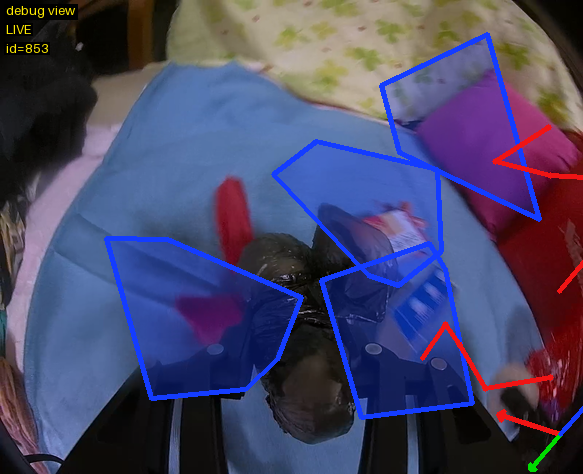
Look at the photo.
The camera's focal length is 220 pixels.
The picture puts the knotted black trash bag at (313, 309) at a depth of nine centimetres.
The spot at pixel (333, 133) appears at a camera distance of thirty-nine centimetres.
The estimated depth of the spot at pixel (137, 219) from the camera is twenty-one centimetres.
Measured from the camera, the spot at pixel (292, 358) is seven centimetres away.
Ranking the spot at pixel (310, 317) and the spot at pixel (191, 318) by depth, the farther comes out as the spot at pixel (191, 318).
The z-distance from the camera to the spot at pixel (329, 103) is fifty centimetres.
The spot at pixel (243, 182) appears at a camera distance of twenty-seven centimetres.
